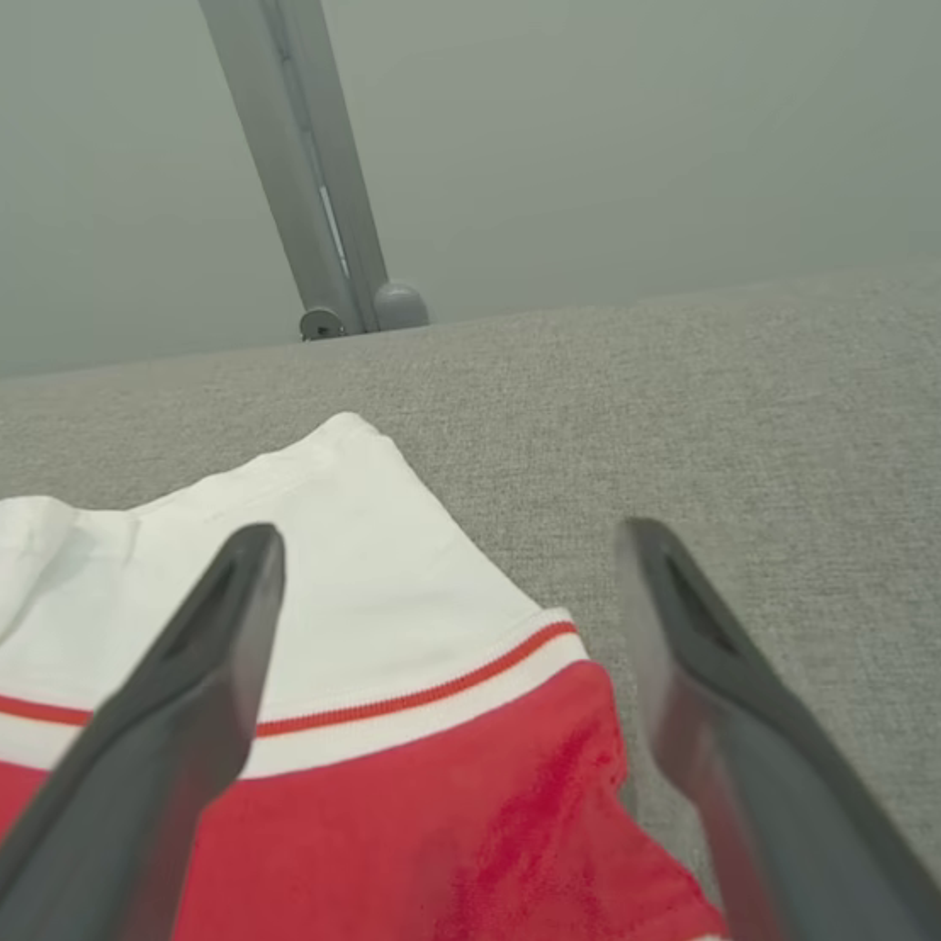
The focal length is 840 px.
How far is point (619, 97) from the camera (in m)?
0.544
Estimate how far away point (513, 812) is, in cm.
15.1
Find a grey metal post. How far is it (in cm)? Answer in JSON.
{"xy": [265, 90], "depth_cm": 56.6}
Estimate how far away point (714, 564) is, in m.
0.199
